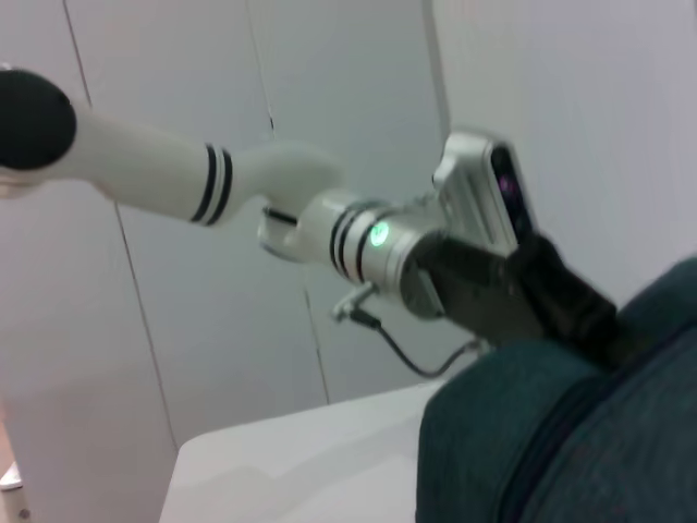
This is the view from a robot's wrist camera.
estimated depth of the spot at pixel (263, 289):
151 centimeters.
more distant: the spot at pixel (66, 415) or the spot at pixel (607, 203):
The spot at pixel (66, 415).
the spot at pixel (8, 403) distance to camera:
155 centimeters.
